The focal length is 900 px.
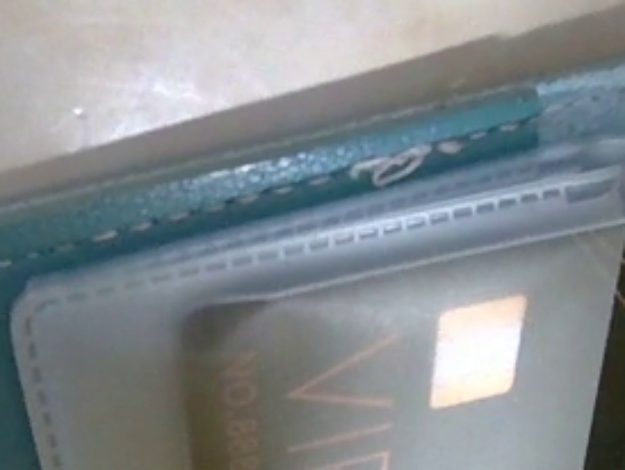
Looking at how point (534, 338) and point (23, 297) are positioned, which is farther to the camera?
point (534, 338)

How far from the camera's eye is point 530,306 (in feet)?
0.279

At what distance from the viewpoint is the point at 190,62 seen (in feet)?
0.222

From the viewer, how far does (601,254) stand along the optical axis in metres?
0.086

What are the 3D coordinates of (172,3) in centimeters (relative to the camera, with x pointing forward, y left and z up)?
(6.5, 1.0, 1.6)

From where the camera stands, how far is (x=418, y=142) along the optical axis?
78mm

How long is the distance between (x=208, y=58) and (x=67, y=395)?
0.092ft

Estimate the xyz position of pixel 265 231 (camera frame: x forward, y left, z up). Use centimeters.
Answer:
(7.2, 0.4, 0.0)

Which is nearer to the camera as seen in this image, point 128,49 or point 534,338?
point 128,49

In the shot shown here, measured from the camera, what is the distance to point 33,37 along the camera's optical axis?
0.061 m

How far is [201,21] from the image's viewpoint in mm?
67

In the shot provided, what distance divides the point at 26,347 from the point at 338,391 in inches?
1.13

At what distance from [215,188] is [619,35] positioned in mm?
44

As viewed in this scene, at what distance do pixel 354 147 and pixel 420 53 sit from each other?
0.011 metres

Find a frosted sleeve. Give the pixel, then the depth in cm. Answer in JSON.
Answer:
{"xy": [119, 434], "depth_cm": 7.3}

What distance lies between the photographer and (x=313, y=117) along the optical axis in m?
0.076

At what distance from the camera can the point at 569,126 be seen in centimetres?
8.5
